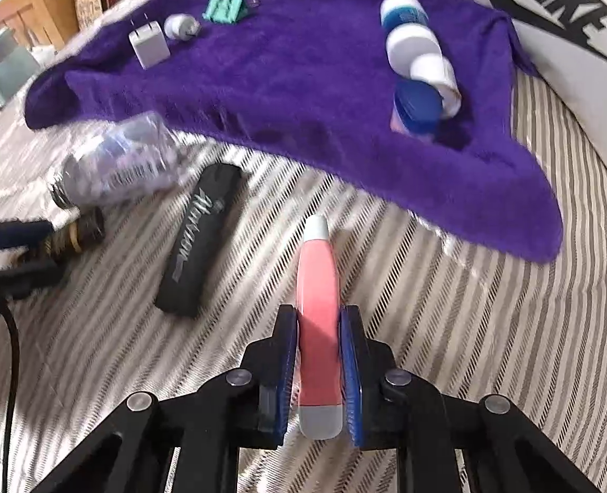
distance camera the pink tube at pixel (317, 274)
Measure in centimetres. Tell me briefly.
Estimated at 12.4 cm.
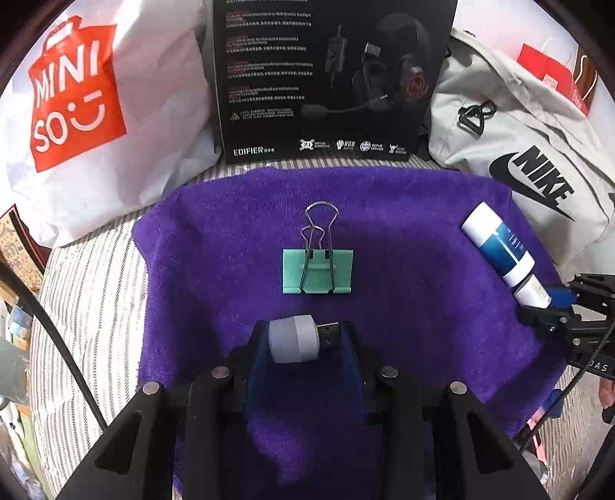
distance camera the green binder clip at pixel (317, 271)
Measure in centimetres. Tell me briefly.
Estimated at 13.7 cm.
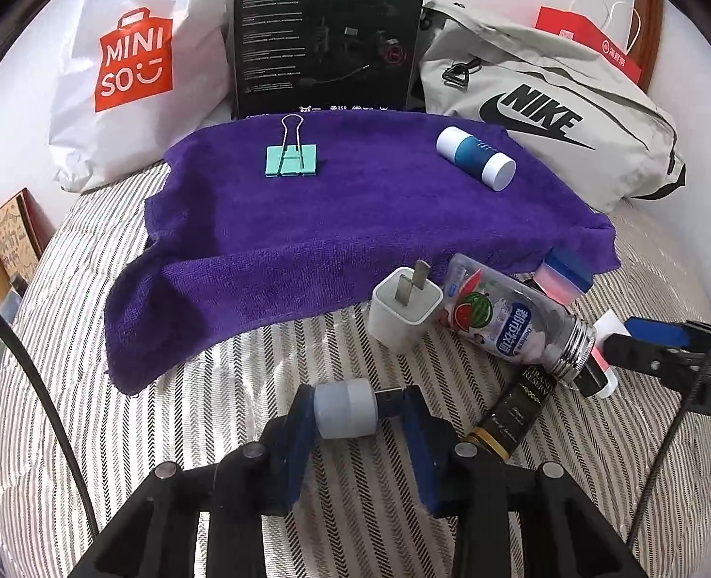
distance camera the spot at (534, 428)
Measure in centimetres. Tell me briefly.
Estimated at 11.6 cm.
